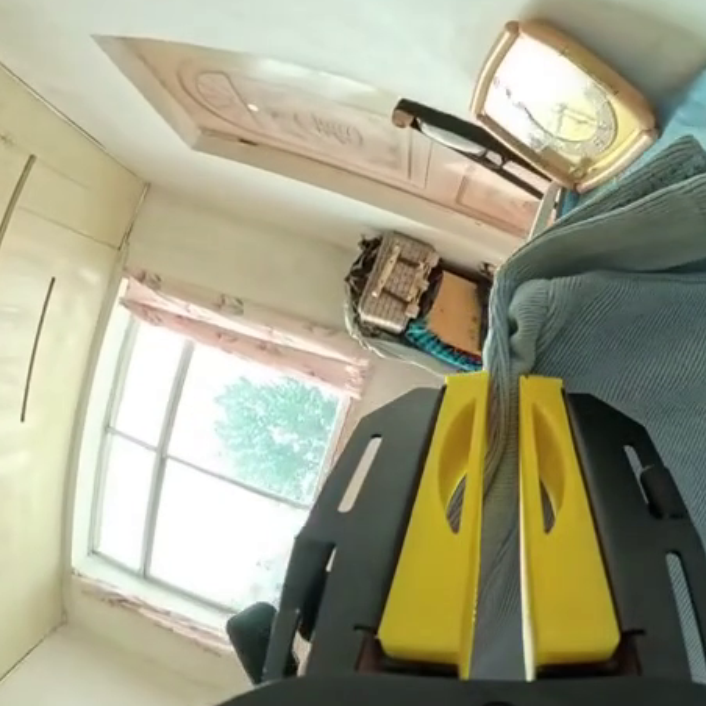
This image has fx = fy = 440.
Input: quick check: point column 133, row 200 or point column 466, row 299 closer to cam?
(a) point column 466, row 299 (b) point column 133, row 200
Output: (a)
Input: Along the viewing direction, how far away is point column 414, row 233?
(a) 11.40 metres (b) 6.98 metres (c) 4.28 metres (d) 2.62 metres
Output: (d)
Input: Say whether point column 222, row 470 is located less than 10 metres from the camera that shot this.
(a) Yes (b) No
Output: (a)
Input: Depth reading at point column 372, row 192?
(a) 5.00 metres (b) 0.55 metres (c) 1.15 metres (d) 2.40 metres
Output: (d)
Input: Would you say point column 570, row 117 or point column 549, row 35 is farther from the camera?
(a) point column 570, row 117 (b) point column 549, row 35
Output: (a)
